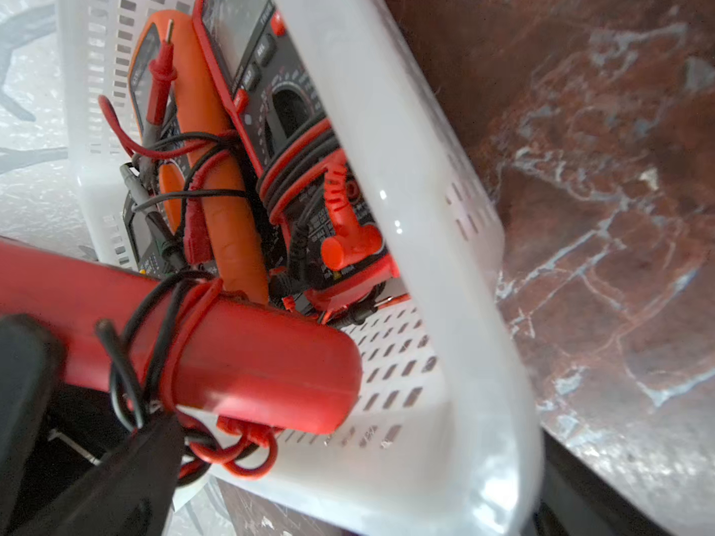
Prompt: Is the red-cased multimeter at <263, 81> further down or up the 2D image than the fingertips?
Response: The red-cased multimeter at <263, 81> is further up in the 2D image.

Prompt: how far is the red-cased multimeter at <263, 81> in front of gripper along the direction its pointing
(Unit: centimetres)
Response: It's 10.0 cm.

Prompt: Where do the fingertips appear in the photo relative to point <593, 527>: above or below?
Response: The fingertips appear above point <593, 527> in the photo.

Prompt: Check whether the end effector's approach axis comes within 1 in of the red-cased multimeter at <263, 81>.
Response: No

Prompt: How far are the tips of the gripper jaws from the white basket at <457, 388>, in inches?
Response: I'd put it at 2.0 in.

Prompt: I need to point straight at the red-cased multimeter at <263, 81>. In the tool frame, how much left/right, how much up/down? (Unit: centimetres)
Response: The gripper should go 3.5 cm to the left and 7.8 cm up.

